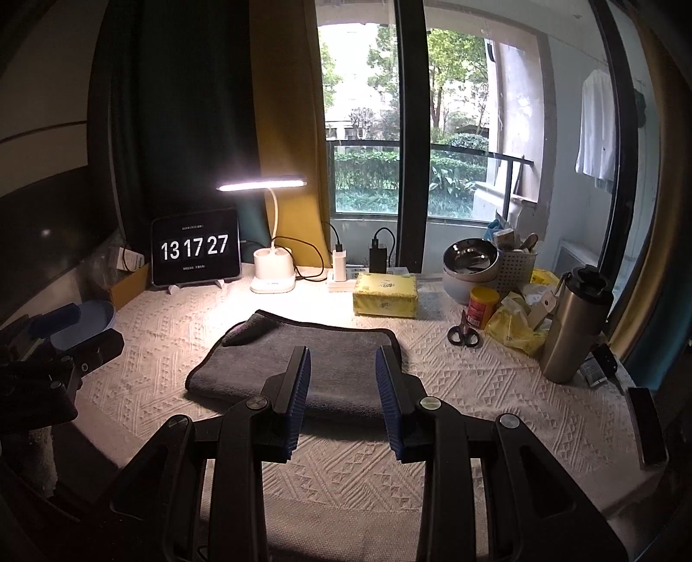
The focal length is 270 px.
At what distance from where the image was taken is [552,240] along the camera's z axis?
1797 mm

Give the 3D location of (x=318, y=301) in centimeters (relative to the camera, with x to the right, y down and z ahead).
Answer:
(-5.0, 3.8, 55.3)

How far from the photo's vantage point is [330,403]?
0.963ft

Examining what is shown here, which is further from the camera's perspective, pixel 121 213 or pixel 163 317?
pixel 121 213

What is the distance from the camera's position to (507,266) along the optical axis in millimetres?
481

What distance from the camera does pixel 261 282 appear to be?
1.990 feet

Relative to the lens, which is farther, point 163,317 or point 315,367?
point 163,317

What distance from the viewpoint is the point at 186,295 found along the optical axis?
55.9 centimetres

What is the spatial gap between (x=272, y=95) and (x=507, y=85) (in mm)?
2708

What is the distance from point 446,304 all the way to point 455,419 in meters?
0.492

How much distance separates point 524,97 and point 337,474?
2815 millimetres

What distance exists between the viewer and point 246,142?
0.504 meters

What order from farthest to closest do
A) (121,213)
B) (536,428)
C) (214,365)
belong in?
(121,213) > (214,365) > (536,428)

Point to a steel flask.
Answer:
(571,329)

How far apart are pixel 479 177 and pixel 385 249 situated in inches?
81.86

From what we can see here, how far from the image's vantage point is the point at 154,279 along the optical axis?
563 millimetres

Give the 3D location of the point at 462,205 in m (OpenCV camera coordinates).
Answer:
(1.088, -0.703, 2.189)

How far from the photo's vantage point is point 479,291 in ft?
1.453
